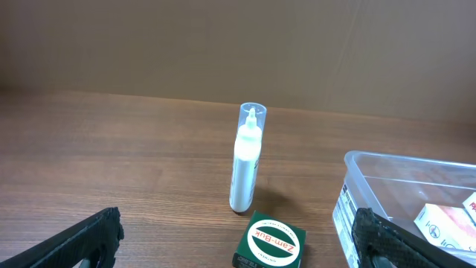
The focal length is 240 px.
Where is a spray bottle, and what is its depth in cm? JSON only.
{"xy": [248, 161], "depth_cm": 27.1}
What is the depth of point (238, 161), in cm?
27.6
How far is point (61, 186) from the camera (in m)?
0.327
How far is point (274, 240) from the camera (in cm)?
25.9
